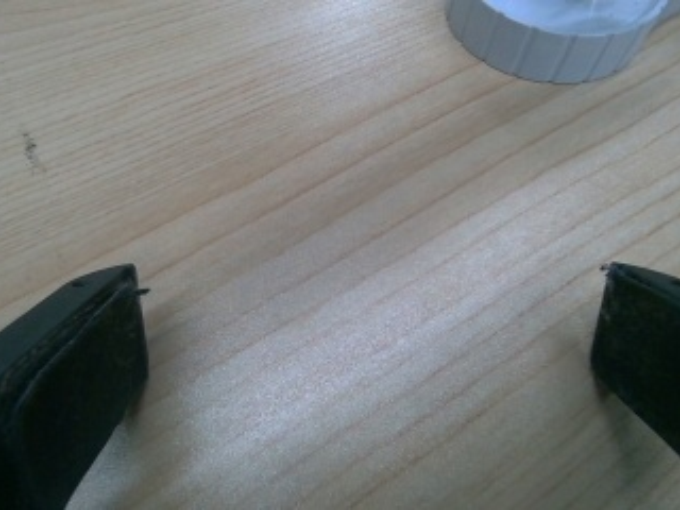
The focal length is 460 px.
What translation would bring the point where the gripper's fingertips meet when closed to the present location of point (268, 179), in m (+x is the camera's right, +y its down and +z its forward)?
(-0.023, -0.027, 0.003)

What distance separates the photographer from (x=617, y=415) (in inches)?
3.67

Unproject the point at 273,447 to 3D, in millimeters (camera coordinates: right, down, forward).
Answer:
(-13, 37, 88)

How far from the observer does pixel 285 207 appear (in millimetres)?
113

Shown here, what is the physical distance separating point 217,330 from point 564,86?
117mm

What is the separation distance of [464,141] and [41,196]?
0.110 m

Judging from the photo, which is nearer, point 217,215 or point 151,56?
point 217,215

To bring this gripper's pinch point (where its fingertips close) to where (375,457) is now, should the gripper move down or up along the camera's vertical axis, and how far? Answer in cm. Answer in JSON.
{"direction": "down", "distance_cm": 3.1}

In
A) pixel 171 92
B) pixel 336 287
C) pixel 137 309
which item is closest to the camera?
pixel 137 309

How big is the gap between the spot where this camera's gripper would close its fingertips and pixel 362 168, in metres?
0.030

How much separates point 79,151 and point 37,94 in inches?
1.07

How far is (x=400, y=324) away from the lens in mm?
100

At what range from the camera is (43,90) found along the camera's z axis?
0.422 feet

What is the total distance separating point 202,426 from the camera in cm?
9.0

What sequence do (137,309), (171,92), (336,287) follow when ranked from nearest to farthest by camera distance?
(137,309), (336,287), (171,92)

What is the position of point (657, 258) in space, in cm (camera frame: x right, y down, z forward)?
(7.3, 0.1, 11.0)

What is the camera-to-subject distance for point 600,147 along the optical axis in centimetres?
12.4

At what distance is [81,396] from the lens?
64 millimetres

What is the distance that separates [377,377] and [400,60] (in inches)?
3.67

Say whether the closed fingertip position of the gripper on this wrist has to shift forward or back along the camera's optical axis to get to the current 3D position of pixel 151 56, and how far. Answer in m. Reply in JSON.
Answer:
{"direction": "forward", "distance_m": 0.022}

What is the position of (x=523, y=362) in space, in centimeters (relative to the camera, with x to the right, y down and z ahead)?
(3.8, 2.2, 9.8)

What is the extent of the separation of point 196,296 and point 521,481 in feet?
0.247

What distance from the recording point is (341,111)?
128mm

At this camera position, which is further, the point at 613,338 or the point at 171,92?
the point at 171,92

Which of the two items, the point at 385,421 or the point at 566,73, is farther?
the point at 566,73

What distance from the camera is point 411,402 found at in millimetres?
93

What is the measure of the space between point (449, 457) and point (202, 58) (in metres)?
0.125
